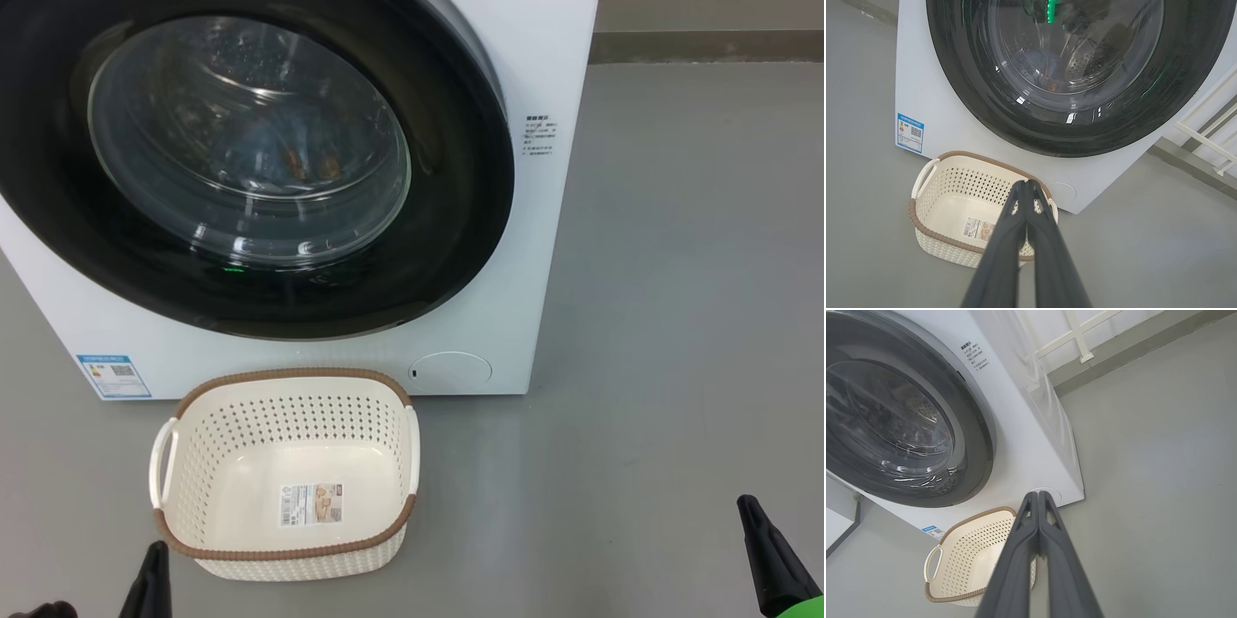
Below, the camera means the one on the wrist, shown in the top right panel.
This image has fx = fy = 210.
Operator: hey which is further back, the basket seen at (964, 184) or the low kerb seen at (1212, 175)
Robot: Of the pair the basket seen at (964, 184) and the low kerb seen at (1212, 175), the one farther out is the low kerb.
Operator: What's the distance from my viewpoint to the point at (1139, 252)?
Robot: The photo places the point at (1139, 252) at a depth of 26.2 inches.
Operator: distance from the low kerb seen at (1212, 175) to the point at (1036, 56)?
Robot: From the low kerb seen at (1212, 175) to the point at (1036, 56) it is 52.7 inches.
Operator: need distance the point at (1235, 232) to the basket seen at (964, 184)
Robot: In the real scene, the point at (1235, 232) and the basket seen at (964, 184) are separated by 51.6 inches, point to point.
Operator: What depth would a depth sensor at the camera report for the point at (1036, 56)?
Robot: Seen from the camera, the point at (1036, 56) lies at a depth of 15.5 inches.
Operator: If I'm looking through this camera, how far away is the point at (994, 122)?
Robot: The distance from the camera to the point at (994, 122) is 16.9 inches.
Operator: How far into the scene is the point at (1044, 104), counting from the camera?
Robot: Looking through the camera, the point at (1044, 104) is about 17.1 inches away.
